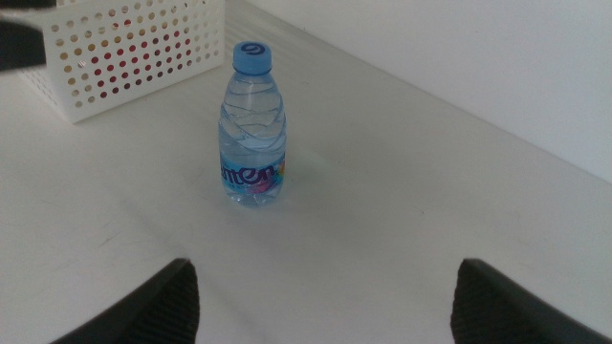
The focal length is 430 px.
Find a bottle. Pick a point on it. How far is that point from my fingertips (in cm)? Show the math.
Where the fingertips would meet: pixel (330, 286), depth ≈ 11.9 cm
Bottle: pixel (251, 122), depth ≈ 37.5 cm
Ahead = object depth − fingertip depth = 37.5 − 11.9 = 25.6 cm
Right of the fingertips ≈ -5.3 cm
Down from the fingertips ≈ -7.4 cm
Distance = √(ahead² + right² + down²) = √(25.6² + (-5.3)² + (-7.4)²) = 27.2 cm
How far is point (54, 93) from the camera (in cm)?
48.1
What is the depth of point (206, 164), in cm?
48.5
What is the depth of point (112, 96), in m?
0.53
